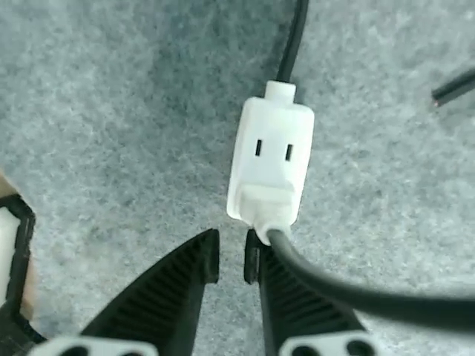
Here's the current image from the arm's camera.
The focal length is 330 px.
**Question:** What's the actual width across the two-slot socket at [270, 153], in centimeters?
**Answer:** about 2.9 centimeters

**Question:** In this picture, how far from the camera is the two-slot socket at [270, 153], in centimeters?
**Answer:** about 12.8 centimeters

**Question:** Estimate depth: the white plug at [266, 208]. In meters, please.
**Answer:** about 0.115 meters

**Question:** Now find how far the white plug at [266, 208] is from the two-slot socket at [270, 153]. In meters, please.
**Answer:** about 0.024 meters

